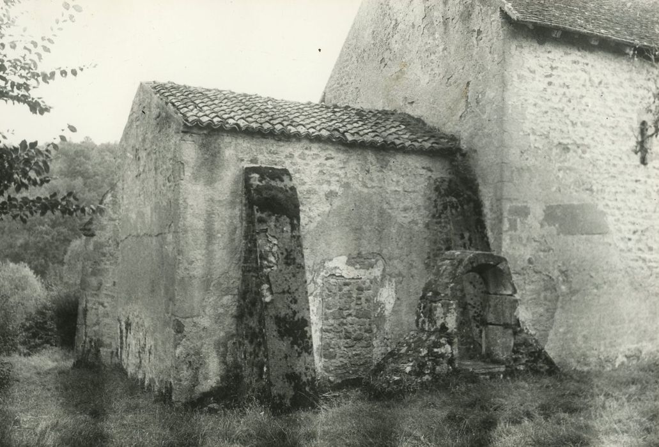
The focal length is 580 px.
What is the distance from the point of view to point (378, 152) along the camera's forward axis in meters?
9.90

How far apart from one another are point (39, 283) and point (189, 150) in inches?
724

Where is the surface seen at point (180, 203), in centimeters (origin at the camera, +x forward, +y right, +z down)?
(830, -213, -29)

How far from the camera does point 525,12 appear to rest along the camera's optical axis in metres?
10.1

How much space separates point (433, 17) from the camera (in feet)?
38.5

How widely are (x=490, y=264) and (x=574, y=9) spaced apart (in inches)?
239

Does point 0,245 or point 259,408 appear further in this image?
point 0,245

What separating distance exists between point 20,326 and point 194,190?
825cm

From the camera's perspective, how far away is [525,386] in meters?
7.55

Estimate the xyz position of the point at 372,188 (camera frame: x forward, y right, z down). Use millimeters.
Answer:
(9766, 731, -586)

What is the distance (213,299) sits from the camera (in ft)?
27.4

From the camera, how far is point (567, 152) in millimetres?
10398

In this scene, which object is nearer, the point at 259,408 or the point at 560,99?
the point at 259,408

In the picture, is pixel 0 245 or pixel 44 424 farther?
pixel 0 245

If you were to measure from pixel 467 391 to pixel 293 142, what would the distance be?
4542 millimetres

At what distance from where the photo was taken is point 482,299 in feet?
30.3

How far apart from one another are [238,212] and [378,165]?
263cm

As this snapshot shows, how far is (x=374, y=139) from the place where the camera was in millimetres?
9742

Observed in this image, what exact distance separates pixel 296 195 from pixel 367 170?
5.65ft

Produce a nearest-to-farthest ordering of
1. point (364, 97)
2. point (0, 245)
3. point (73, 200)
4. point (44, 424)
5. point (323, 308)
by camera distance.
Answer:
1. point (73, 200)
2. point (44, 424)
3. point (323, 308)
4. point (364, 97)
5. point (0, 245)

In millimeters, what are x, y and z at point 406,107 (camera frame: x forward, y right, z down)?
(12469, 1661, -2492)

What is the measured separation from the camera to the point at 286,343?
7.36m

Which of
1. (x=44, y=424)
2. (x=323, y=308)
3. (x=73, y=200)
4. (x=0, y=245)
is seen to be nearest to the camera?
(x=73, y=200)
